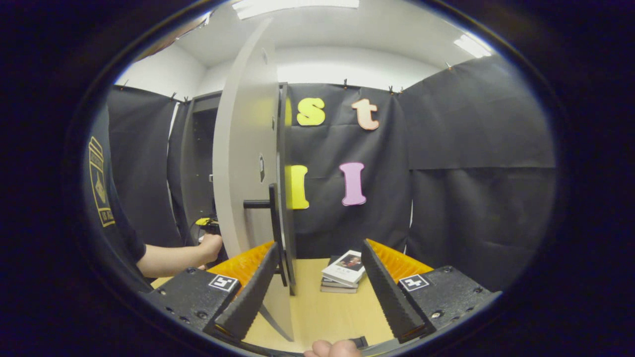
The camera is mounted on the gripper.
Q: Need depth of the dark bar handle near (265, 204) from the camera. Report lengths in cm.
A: Around 14.9 centimetres
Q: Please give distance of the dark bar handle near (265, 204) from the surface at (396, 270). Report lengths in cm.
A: Around 13.1 centimetres
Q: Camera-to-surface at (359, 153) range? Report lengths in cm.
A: Around 85.1 centimetres
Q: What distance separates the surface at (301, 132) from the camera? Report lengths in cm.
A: Around 85.0 centimetres
